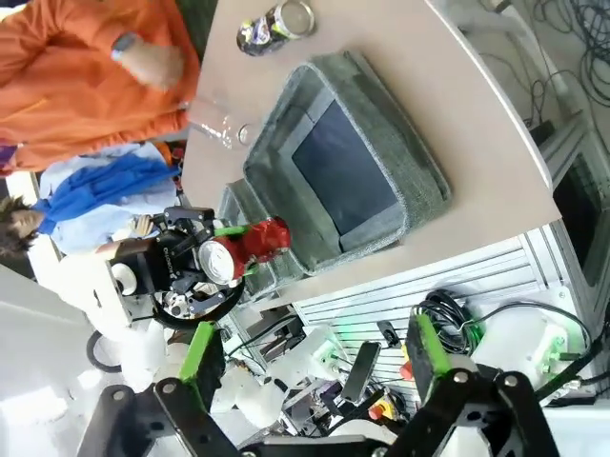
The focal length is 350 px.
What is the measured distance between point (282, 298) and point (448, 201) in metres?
0.683

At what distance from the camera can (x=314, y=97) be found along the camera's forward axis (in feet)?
1.481

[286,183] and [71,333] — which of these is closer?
[286,183]

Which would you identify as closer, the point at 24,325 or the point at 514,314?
the point at 514,314

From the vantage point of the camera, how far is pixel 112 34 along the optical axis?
0.585 meters

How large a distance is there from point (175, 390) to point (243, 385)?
99.2cm

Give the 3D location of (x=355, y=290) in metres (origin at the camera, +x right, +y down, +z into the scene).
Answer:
(0.135, 0.150, 0.904)

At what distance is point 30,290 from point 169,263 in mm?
4024

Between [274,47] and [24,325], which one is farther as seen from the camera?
[24,325]

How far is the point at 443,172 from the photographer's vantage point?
0.365m

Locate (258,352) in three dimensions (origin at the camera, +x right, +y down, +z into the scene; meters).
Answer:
(-0.335, 0.846, 2.350)

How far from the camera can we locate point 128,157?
4.200 ft

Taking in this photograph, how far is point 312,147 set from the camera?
0.521 m

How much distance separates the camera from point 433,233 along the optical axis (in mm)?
420

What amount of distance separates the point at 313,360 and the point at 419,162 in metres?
0.893

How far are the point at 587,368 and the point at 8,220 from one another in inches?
70.92

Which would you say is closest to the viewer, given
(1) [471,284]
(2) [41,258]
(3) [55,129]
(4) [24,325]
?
(1) [471,284]

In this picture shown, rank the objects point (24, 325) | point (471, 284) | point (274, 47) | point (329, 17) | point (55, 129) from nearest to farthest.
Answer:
point (329, 17), point (274, 47), point (471, 284), point (55, 129), point (24, 325)

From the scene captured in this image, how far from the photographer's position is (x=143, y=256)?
0.369 m

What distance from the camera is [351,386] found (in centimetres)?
79.4

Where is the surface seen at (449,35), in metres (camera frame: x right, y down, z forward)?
(0.140, -0.194, 0.276)

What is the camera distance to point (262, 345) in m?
2.736

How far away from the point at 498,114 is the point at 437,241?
0.187m
